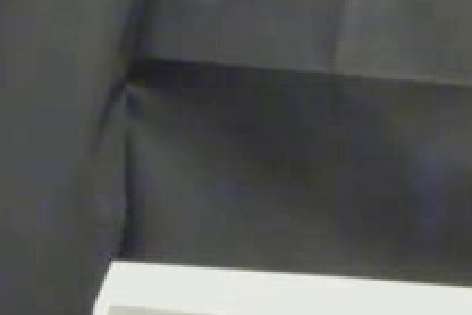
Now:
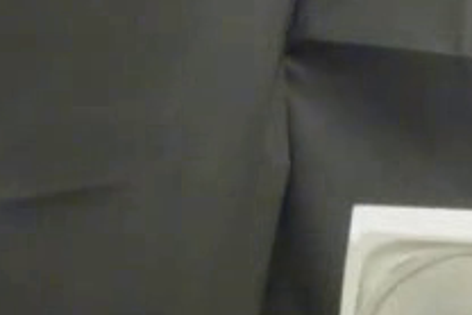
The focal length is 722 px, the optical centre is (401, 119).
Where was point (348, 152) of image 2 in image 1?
[199, 203]
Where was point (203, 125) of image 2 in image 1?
[14, 157]
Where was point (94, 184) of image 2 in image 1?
out of view
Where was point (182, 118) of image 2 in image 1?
out of view
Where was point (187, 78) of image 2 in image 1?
out of view
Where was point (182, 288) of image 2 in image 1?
out of view
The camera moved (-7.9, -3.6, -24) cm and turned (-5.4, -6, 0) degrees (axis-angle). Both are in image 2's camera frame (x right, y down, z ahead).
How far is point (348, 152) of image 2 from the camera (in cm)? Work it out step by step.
Match in image 1: (199, 203)
Lens distortion: too large to triangulate
Depth by eye ≈ 119.5 cm
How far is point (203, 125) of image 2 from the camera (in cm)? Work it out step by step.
Match in image 1: (14, 157)
Lens distortion: too large to triangulate
Depth by eye ≈ 106.2 cm
